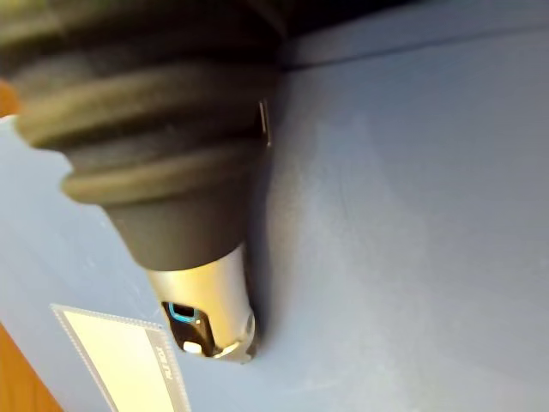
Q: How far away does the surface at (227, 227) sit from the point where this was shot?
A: 8.1 centimetres.
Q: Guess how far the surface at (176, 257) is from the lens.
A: 8.0 centimetres.
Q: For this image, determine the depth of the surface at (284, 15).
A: 6.4 centimetres.
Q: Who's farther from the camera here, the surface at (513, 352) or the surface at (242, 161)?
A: The surface at (513, 352).
